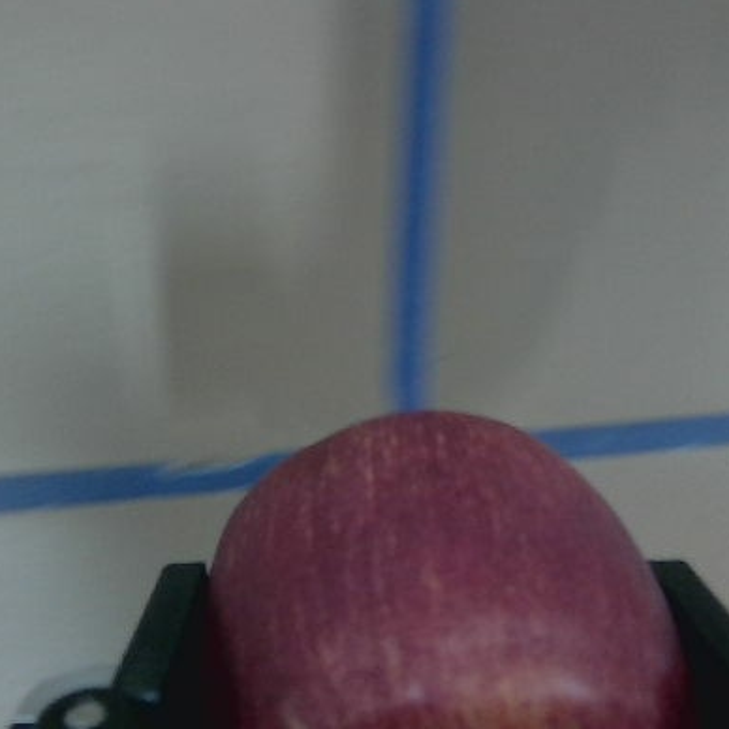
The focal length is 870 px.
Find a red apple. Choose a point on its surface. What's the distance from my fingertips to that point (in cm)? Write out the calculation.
Where the fingertips would meet: at (422, 594), depth ≈ 16.0 cm
Red apple: at (421, 573), depth ≈ 11.3 cm
Ahead = object depth - fingertip depth = 11.3 - 16.0 = -4.7 cm
Right of the fingertips ≈ -0.4 cm
Down from the fingertips ≈ -1.9 cm
Straight-line distance = √(ahead² + right² + down²) = √((-4.7)² + (-0.4)² + (-1.9)²) = 5.1 cm
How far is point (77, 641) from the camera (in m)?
0.241
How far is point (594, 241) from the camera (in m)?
0.241
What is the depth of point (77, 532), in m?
0.234
